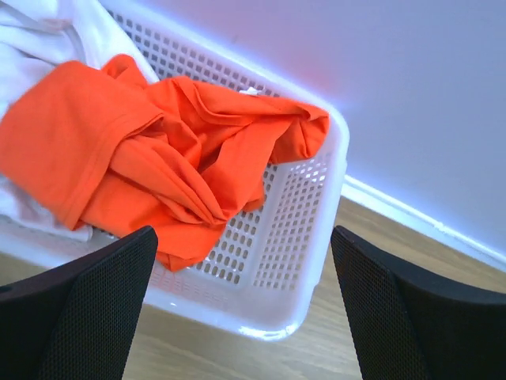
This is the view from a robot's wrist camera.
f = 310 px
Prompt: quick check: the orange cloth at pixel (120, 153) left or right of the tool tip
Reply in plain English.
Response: The answer is left.

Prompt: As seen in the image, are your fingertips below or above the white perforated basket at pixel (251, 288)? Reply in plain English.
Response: In the image, the fingertips are above the white perforated basket at pixel (251, 288).

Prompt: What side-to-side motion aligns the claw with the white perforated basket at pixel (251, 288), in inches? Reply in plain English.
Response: Approximately 0.1 inches to the right.

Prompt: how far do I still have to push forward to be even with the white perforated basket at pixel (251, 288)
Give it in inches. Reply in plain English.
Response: Roughly 2.4 inches.

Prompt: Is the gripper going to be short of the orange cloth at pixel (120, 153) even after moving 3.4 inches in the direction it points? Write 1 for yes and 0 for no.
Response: 1

